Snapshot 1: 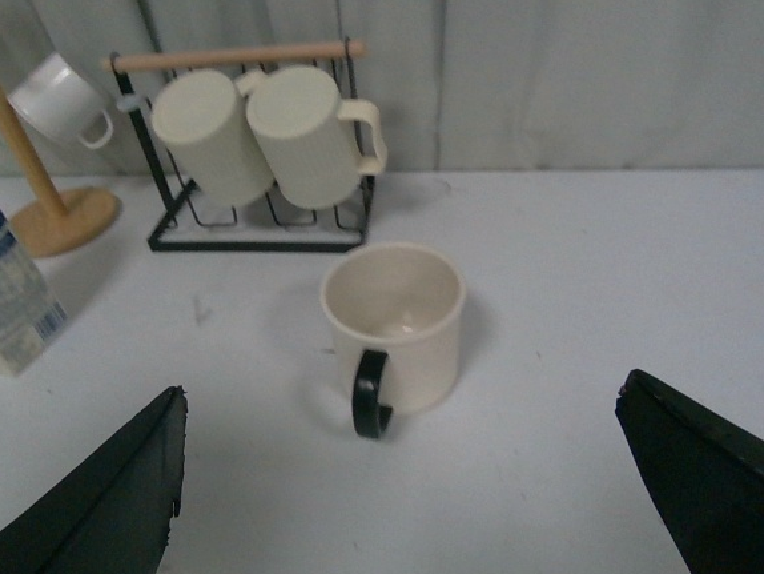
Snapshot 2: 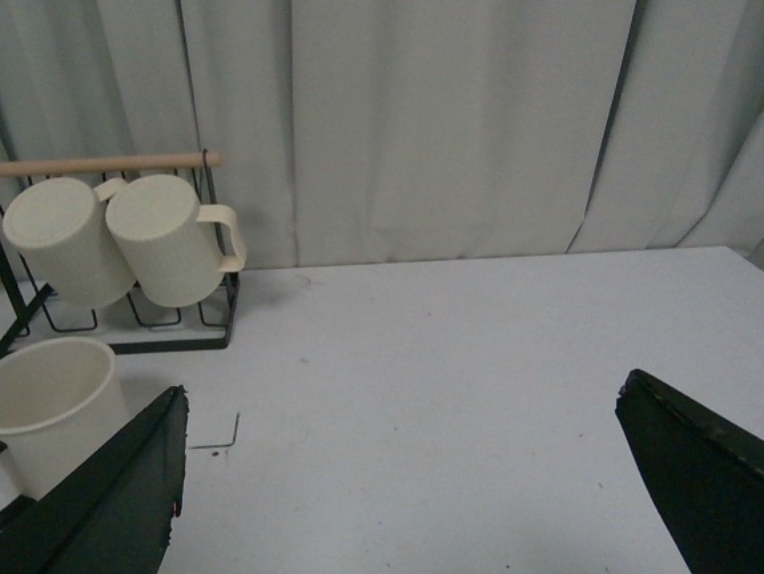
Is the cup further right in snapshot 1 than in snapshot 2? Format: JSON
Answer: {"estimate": "yes"}
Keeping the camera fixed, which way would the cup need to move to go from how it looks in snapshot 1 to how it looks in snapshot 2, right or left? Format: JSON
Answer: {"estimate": "left"}
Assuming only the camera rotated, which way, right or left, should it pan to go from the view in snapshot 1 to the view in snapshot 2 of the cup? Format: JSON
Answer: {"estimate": "right"}
